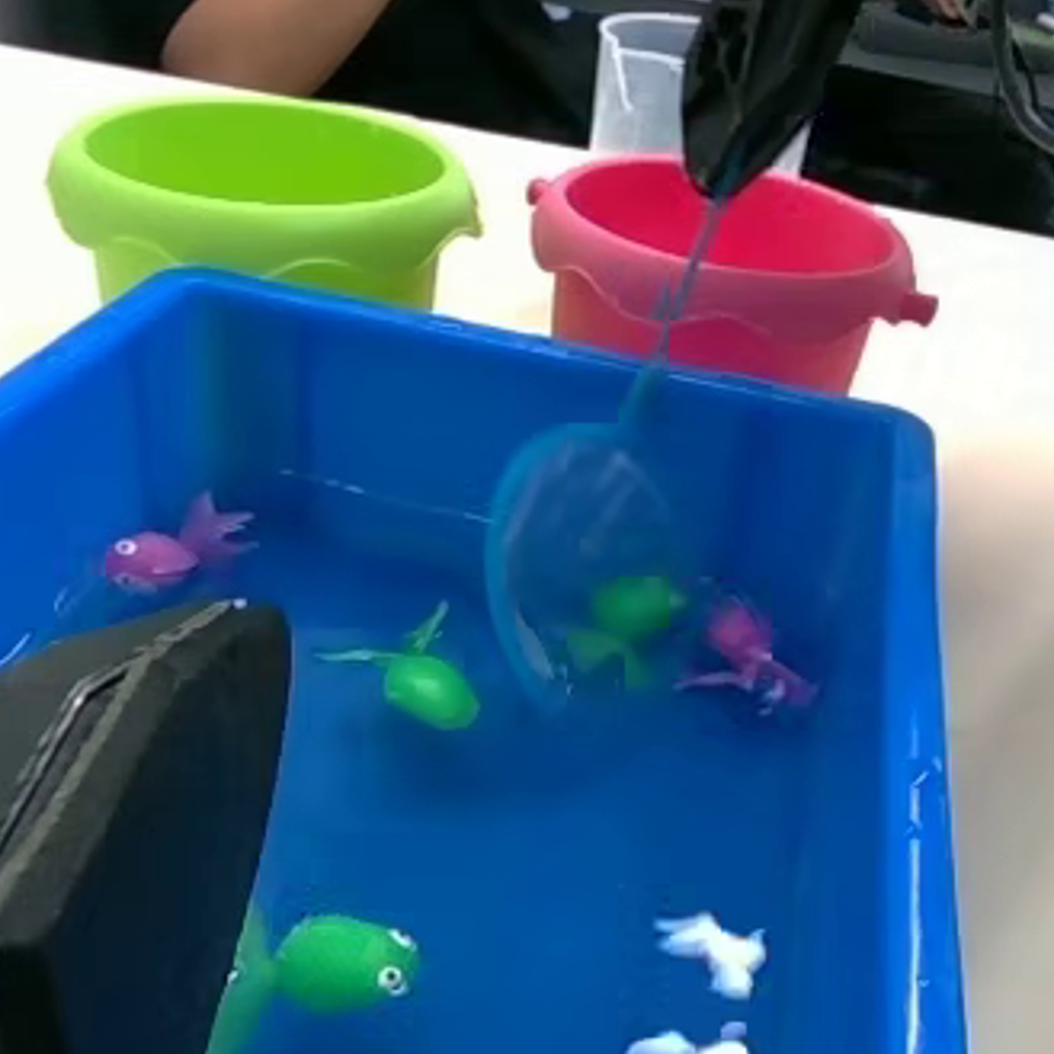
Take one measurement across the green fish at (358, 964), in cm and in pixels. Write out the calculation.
Physical size ≈ 2.1 cm
Edges: (277, 964), (418, 964)
Size in the image = 418 - 277 = 141 px
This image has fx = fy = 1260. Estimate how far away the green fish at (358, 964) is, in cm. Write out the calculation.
Distance from the camera = focal length × physical size / size in the image = 1260 × 2.1 / 141 = 18.8 cm
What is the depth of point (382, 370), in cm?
29.5
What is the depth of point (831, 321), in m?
0.314
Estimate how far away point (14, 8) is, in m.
0.908
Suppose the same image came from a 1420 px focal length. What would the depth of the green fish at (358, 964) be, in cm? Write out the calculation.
Distance from the camera = focal length × physical size / size in the image = 1420 × 2.1 / 141 = 21.1 cm
